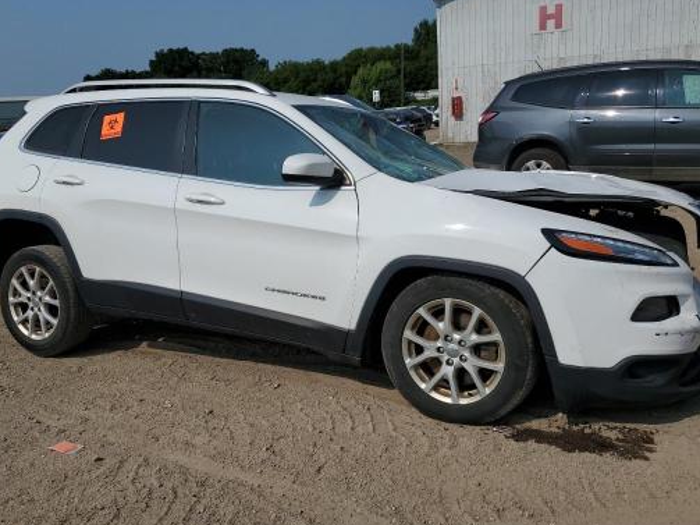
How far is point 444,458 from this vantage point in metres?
3.57

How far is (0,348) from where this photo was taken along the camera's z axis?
5.54m

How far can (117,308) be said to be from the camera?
4862 mm

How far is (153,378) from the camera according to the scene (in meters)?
4.81

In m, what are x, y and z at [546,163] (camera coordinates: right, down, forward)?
(2.57, -1.29, 10.39)

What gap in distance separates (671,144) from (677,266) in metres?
6.82

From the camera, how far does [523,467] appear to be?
3.48 m

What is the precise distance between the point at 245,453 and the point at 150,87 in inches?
99.2

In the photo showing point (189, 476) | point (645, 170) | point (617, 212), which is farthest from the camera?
point (645, 170)

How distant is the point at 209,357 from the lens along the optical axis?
5178mm

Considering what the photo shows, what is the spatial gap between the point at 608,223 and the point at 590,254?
2.54ft

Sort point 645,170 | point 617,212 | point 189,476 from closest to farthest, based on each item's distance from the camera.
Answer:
point 189,476 < point 617,212 < point 645,170

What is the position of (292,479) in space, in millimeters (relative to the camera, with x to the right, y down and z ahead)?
(-252, 958, 3433)

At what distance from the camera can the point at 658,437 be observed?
374cm

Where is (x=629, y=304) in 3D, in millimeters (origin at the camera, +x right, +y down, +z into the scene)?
(1249, 187, 3547)

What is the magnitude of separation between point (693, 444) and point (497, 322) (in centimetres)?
106

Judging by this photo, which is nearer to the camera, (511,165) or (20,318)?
(20,318)

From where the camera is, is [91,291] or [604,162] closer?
[91,291]

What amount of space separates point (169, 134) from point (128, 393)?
61.5 inches

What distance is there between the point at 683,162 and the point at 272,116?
282 inches

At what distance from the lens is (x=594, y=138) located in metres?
10.2

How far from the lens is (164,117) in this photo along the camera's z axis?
15.6ft

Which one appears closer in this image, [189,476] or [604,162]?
[189,476]
